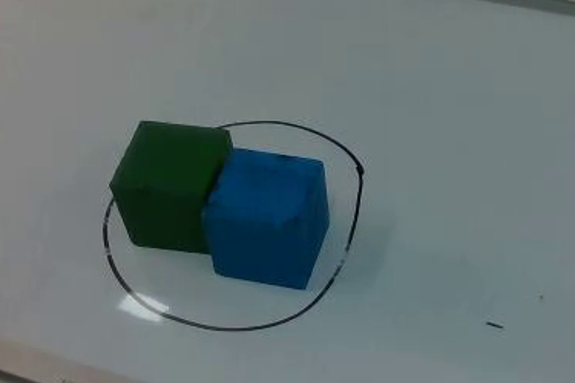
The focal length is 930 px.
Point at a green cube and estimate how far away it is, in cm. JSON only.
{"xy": [169, 184], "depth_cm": 46.9}
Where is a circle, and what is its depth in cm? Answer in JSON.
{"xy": [235, 324], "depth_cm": 47.4}
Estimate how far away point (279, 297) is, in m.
0.483
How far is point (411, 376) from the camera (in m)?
0.450
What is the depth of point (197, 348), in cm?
46.5
